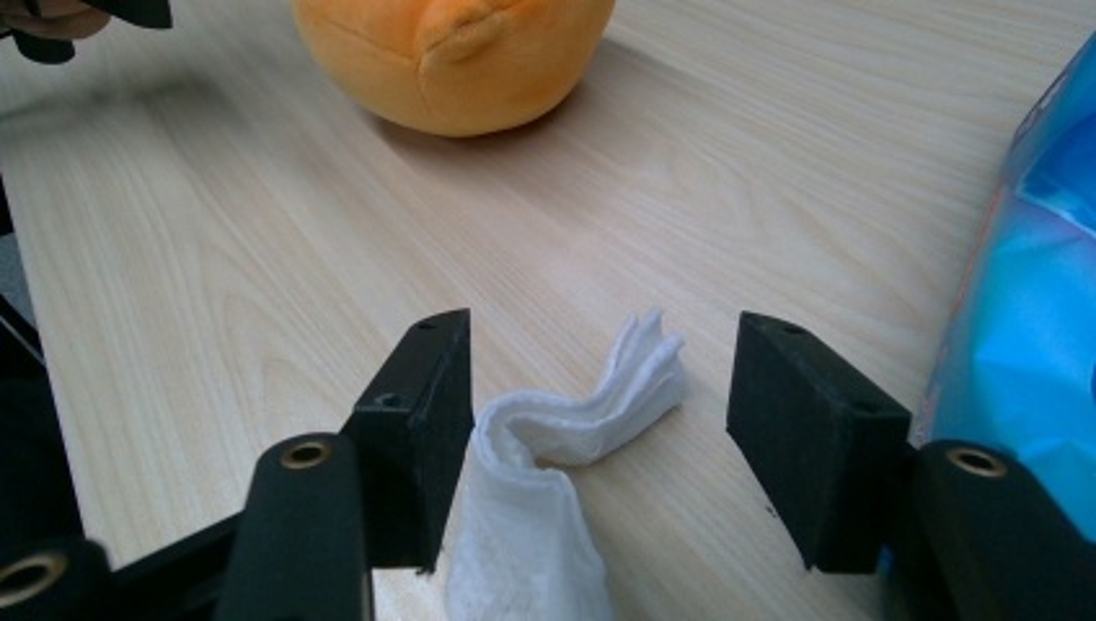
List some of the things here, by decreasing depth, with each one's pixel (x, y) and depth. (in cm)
- orange plush toy: [451, 68]; 20.8 cm
- white cloth: [523, 544]; 14.0 cm
- blue plastic package: [1014, 373]; 10.7 cm

